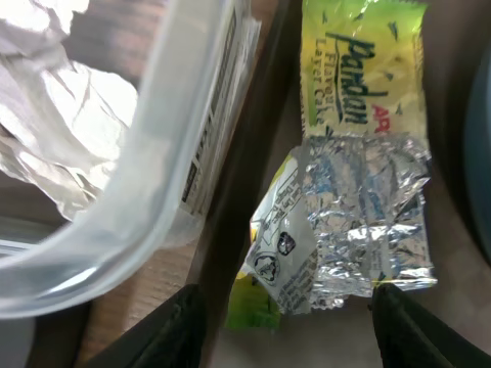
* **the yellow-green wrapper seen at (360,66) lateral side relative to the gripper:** right
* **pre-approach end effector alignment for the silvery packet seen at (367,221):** right: 3 cm, up: 0 cm
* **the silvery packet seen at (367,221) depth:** 13 cm
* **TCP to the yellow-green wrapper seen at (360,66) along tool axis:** 9 cm
